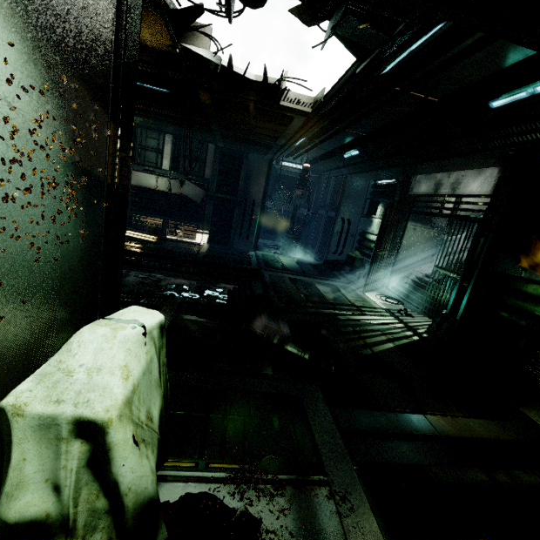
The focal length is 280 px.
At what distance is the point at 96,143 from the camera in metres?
1.93

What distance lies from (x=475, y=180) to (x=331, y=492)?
327 inches

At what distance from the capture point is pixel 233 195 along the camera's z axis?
12482mm

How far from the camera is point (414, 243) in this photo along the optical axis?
1058cm

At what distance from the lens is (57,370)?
4.15 feet

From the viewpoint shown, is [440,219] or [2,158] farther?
[440,219]

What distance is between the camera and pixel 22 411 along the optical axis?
112 cm

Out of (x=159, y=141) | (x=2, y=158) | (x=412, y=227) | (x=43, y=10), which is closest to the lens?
(x=2, y=158)

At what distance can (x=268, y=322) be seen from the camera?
19.3 ft

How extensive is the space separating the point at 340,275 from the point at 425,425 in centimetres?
832

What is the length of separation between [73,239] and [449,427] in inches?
189

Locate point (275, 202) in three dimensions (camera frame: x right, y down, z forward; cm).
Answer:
(35, -403, 1650)

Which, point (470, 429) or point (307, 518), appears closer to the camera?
point (307, 518)

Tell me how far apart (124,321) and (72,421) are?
1.77ft

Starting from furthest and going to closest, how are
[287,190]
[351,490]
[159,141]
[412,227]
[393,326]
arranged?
1. [287,190]
2. [159,141]
3. [412,227]
4. [393,326]
5. [351,490]

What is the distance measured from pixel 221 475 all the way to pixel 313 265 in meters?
11.3

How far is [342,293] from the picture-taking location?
9.06m

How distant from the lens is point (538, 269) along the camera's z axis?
17.6 ft

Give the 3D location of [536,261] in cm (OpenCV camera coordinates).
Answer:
(526, -17, 543)

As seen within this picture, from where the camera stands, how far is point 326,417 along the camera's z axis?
2.58m

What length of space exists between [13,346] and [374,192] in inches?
529

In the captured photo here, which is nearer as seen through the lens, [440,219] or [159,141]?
[440,219]

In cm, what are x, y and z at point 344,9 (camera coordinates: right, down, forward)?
(68, -238, 250)
